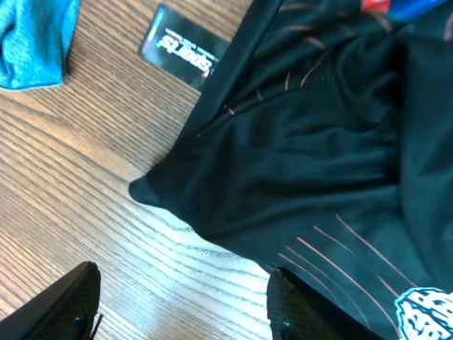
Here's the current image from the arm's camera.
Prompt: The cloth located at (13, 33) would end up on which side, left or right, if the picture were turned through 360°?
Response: Left.

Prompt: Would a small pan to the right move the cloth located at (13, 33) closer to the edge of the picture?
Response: Yes.

